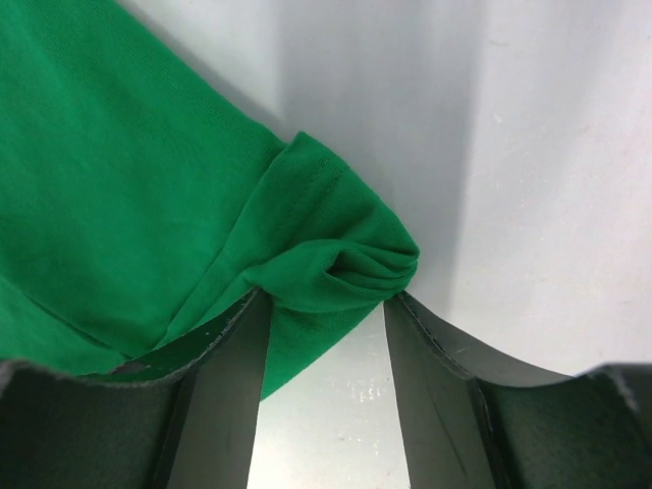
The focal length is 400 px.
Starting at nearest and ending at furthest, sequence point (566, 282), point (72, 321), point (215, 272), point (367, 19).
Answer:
point (367, 19), point (566, 282), point (215, 272), point (72, 321)

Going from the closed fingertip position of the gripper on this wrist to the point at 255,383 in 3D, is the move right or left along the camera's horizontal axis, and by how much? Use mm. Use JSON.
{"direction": "left", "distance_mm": 21}

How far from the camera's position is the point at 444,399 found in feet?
0.237

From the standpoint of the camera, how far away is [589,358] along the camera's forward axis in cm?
14.8

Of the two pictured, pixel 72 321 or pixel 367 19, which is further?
pixel 72 321

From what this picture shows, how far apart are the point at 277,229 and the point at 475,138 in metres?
0.074

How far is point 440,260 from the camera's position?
144 mm

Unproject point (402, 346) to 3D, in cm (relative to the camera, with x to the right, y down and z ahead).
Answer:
(2.0, 2.8, 11.3)

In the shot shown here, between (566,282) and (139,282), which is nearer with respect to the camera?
(566,282)

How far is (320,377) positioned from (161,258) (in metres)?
0.088

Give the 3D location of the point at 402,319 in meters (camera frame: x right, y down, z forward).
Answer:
(0.020, 0.020, 0.113)

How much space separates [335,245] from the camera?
14.0cm

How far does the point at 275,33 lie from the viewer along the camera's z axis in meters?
0.124

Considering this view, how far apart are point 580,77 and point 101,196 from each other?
17.3cm

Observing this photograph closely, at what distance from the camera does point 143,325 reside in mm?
185

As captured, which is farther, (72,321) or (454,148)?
(72,321)

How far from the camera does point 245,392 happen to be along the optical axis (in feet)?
0.338

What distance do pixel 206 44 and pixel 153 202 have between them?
0.063 metres

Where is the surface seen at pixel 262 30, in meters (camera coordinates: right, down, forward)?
(-0.021, -0.068, 0.124)

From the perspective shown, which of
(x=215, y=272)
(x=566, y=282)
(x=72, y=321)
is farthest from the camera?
(x=72, y=321)

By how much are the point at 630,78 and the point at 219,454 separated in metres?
0.141

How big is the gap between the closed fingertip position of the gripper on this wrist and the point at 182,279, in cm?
6.5

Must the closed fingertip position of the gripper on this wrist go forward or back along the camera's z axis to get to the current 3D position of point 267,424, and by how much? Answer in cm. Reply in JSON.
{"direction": "forward", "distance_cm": 5.6}

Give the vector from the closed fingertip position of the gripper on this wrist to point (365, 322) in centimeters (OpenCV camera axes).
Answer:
(1.5, 1.4, 1.5)

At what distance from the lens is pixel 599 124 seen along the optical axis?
0.378ft

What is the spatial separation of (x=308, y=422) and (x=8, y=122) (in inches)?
7.19

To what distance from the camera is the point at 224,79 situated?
5.24 inches
